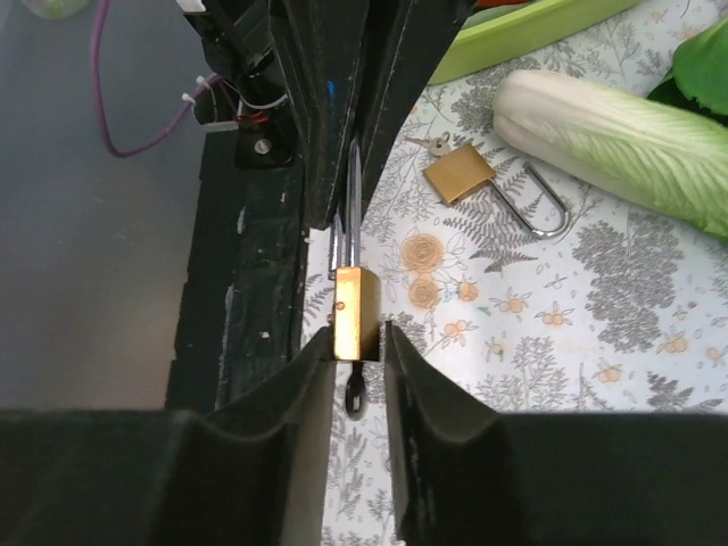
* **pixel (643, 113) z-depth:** 35.3 centimetres
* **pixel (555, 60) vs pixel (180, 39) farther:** pixel (180, 39)
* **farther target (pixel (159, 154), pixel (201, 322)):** pixel (159, 154)
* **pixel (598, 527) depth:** 2.9 centimetres
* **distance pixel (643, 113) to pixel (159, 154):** 50.2 centimetres
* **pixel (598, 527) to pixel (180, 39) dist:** 71.0 centimetres
